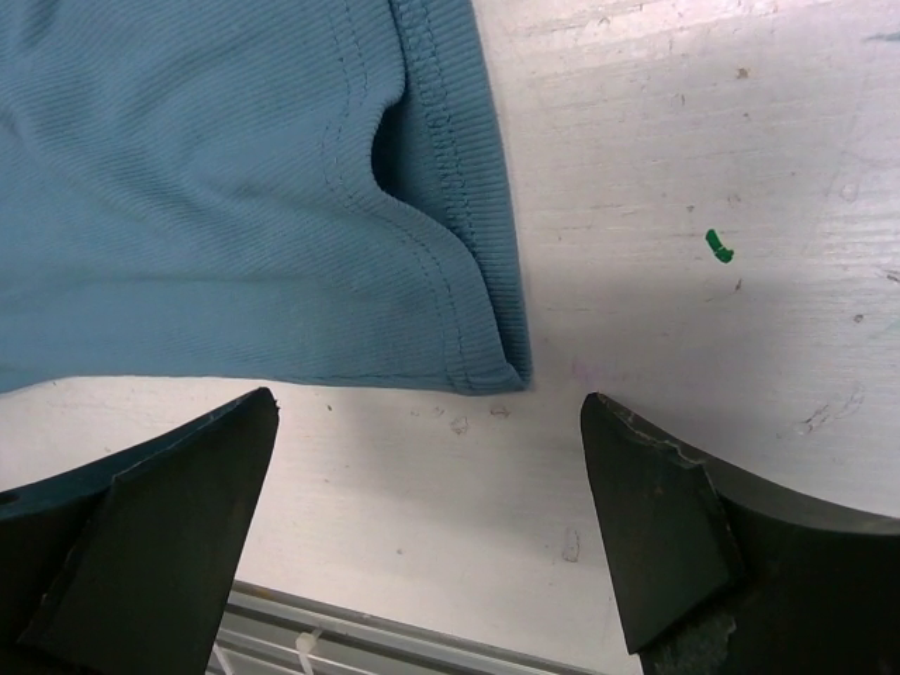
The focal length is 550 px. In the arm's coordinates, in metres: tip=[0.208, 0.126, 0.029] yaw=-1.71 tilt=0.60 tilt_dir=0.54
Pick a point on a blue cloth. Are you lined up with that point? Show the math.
Blue cloth: pixel (251, 189)
Spot straight below the gripper: (448, 384)
Gap right in the picture ≈ -0.064 m
Gap up in the picture ≈ 0.052 m
Picture right, in the arm's axes = (cos(yaw), sin(yaw)) = (cos(-1.71), sin(-1.71)) = (-0.139, -0.990)
Picture up, in the arm's axes = (-sin(yaw), cos(yaw)) = (0.990, -0.139)
Move = gap right · picture right + gap up · picture up = -0.064 · (-0.139, -0.990) + 0.052 · (0.990, -0.139) = (0.060, 0.056) m
Goal = tip + move = (0.208, 0.126) + (0.060, 0.056) = (0.268, 0.182) m
Length of the move = √(0.060² + 0.056²) = 0.082 m
Lined up (within 0.02 m)? 0.082 ≥ 0.02, so no
